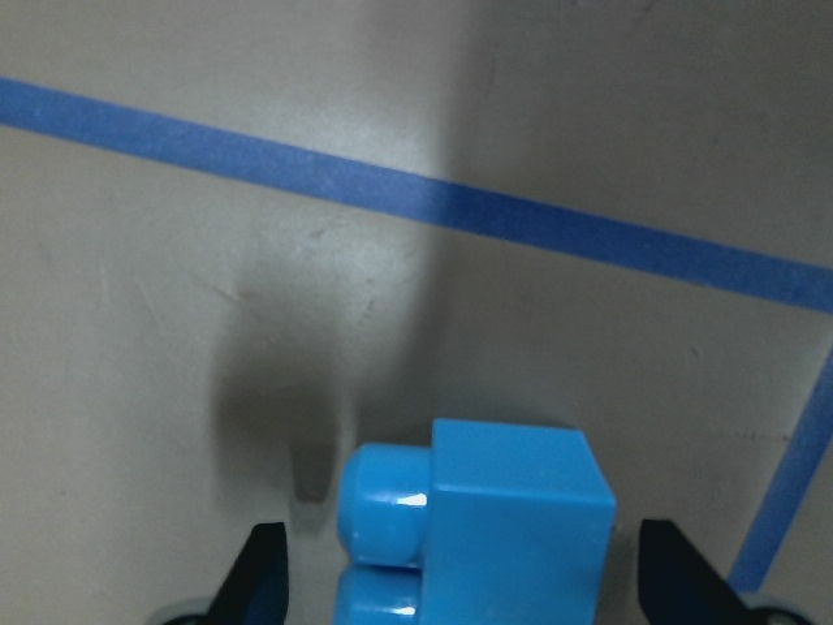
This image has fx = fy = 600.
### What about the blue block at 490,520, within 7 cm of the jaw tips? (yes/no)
Yes

